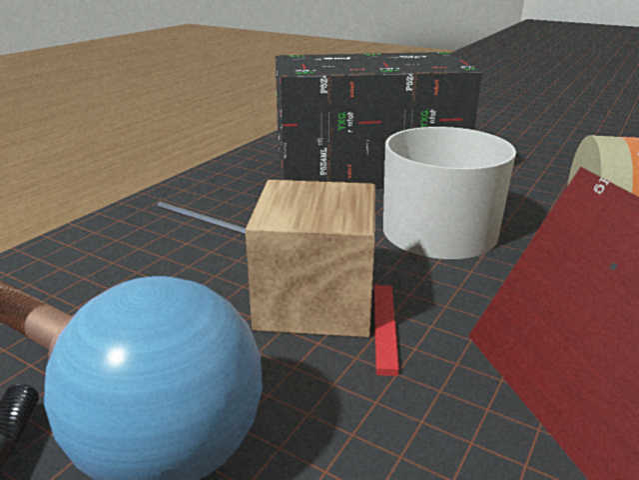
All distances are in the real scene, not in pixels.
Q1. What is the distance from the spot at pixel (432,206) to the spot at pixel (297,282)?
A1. approx. 0.100 meters

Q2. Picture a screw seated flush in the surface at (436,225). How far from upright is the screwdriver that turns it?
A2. approx. 88 deg

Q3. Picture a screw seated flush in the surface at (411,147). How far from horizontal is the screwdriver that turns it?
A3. approx. 2 deg

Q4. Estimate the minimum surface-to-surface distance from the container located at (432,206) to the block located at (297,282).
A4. approx. 0.035 meters

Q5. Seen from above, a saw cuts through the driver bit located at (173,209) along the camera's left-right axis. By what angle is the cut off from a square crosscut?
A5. approx. 58 deg

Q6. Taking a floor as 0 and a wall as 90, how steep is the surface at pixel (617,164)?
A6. approx. 38 deg

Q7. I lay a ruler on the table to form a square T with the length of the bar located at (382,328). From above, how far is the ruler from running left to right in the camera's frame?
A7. approx. 4 deg

